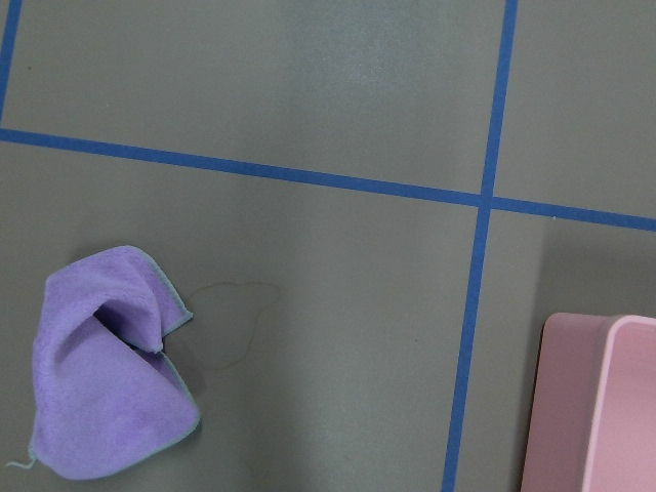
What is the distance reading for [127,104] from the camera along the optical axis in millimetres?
382

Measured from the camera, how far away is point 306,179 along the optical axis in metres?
0.381

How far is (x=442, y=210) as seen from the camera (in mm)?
382

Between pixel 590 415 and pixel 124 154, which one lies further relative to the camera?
pixel 124 154

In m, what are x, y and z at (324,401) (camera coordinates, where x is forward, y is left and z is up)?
(0.377, 0.004, -0.125)

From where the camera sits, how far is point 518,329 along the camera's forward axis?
379 millimetres

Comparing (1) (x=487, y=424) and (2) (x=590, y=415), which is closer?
(2) (x=590, y=415)

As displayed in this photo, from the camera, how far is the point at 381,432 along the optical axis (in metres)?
0.376

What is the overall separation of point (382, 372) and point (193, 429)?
15.0 centimetres

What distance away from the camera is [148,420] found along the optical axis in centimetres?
33.3

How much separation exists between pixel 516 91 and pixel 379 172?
0.425ft

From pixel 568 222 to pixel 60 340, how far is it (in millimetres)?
378

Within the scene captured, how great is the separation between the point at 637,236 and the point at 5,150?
20.25 inches

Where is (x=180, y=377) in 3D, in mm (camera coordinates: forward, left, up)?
(376, 118, -106)

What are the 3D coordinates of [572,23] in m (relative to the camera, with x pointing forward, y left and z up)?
(0.387, -0.199, 0.182)

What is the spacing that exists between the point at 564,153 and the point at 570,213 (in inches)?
1.94

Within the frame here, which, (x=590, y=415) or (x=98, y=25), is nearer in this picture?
(x=590, y=415)

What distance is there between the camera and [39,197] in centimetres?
37.9

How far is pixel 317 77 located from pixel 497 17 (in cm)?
15.6

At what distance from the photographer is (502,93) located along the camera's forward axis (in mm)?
385

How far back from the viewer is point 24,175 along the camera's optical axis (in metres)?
0.380
